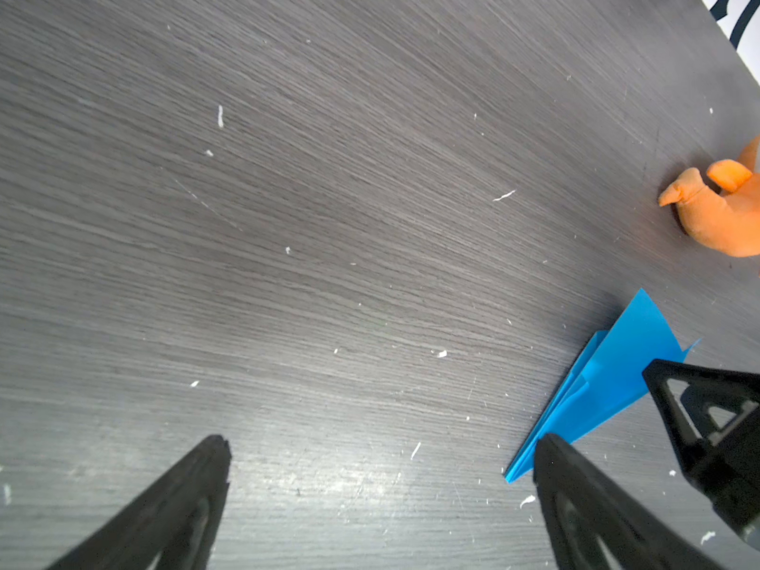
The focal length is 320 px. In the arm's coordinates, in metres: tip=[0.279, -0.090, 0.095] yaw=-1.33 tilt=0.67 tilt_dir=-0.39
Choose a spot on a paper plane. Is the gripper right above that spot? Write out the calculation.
Paper plane: at (612, 385)
Going straight down, the gripper lands at: (307, 384)
Gap right in the picture ≈ 0.250 m
Gap up in the picture ≈ -0.026 m
Picture right, in the arm's axes = (cos(yaw), sin(yaw)) = (cos(-1.33), sin(-1.33)) = (0.238, -0.971)
Picture up, in the arm's axes = (-sin(yaw), cos(yaw)) = (0.971, 0.238)
Move = gap right · picture right + gap up · picture up = 0.250 · (0.238, -0.971) + (-0.026) · (0.971, 0.238) = (0.034, -0.249) m
New position = tip + move = (0.279, -0.090) + (0.034, -0.249) = (0.313, -0.339) m
Length of the move = √(0.034² + (-0.249)²) = 0.251 m
Lined up (within 0.02 m)? 0.251 ≥ 0.02, so no
